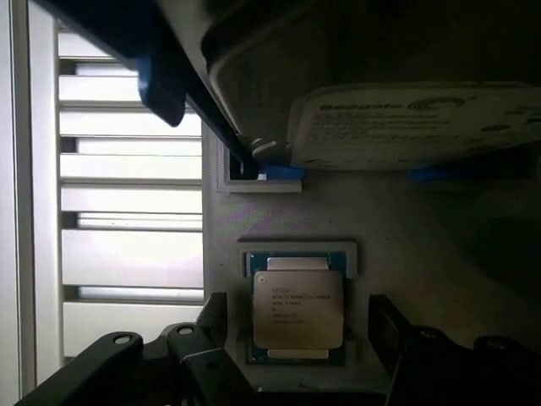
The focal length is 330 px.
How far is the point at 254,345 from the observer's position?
0.524 ft

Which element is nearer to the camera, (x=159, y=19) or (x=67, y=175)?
(x=159, y=19)

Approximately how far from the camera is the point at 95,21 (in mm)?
30

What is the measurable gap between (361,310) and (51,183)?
0.175 m

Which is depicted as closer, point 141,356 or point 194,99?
point 194,99

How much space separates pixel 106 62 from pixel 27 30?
0.151 ft

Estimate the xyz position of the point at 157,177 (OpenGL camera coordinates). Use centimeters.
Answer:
(-5.9, 1.6, -17.4)

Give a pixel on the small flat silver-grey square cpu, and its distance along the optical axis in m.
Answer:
[297, 309], 0.154 m

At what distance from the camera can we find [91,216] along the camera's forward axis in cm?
17.8

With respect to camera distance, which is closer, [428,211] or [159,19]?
[159,19]

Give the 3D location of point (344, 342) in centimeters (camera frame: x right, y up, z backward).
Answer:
(3.5, -6.4, -15.7)

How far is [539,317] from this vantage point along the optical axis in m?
0.163

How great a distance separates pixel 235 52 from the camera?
1.37 inches

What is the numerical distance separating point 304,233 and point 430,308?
0.074 metres

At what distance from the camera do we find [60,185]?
17.6 cm

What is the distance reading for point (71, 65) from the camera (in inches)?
6.85

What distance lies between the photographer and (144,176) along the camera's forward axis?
174mm

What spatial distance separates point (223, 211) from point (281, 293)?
4.9 cm
